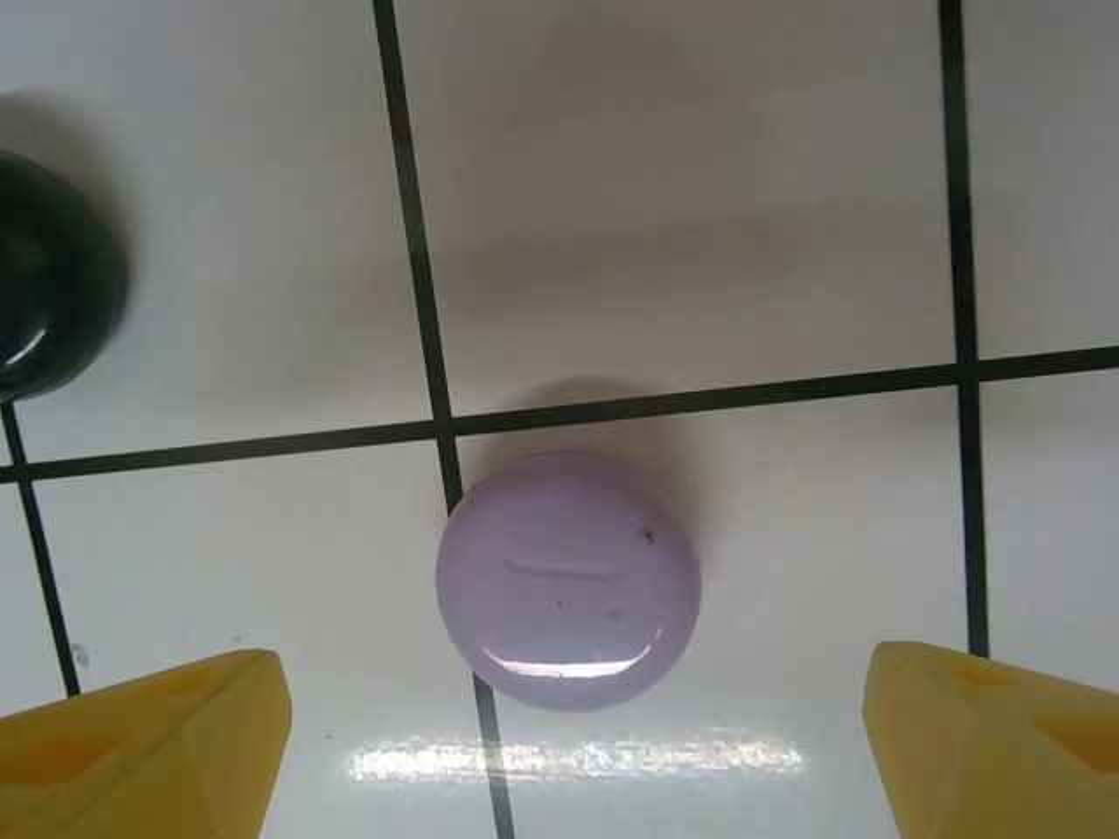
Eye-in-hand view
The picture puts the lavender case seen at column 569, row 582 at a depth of five inches.
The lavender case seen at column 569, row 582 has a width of two inches.
